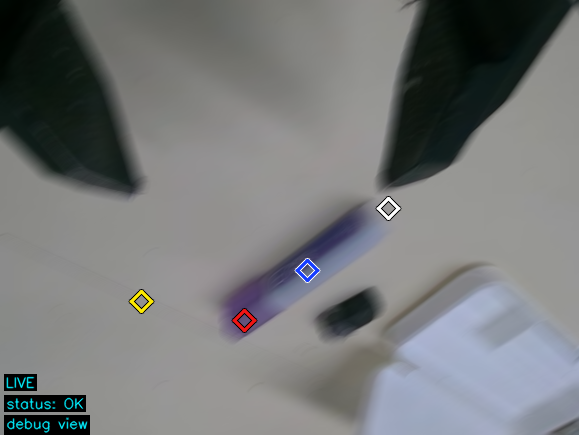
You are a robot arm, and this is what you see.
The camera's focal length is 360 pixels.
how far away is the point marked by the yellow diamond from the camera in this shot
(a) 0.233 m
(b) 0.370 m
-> a
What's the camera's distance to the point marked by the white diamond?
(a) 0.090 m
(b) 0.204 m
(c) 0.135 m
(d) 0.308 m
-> b
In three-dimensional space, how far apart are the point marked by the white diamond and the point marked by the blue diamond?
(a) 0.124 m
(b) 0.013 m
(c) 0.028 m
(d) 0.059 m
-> d
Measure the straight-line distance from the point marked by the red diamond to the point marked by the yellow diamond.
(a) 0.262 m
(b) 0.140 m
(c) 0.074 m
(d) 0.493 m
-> c
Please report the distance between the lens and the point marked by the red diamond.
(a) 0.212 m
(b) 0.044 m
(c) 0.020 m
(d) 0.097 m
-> a
